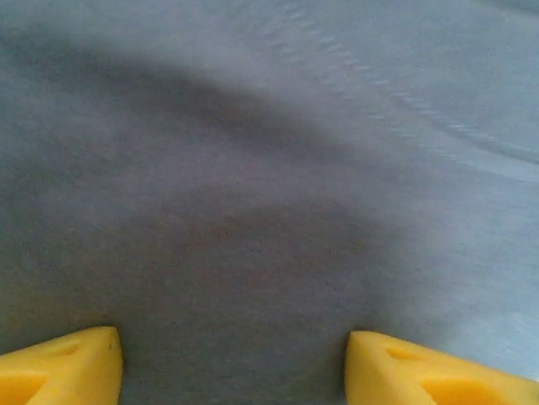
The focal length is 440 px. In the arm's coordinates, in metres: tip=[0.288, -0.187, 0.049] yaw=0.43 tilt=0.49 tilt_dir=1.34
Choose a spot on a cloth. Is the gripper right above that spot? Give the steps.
Cloth: pixel (248, 144)
Where the gripper would land: (229, 346)
Offset right in the picture ≈ 0.005 m
Offset up in the picture ≈ 0.044 m
Picture right, in the arm's axes = (cos(yaw), sin(yaw)) = (cos(0.43), sin(0.43)) = (0.909, 0.417)
Picture up, in the arm's axes = (-sin(yaw), cos(yaw)) = (-0.417, 0.909)
Move = offset right * picture right + offset up * picture up = 0.005 * (0.909, 0.417) + 0.044 * (-0.417, 0.909) = (-0.014, 0.042) m
New position = tip + move = (0.288, -0.187) + (-0.014, 0.042) = (0.274, -0.145) m
Length of the move = sqrt((-0.014)^2 + 0.042^2) = 0.044 m
Lined up (within 0.02 m)? 0.044 >= 0.02, so no
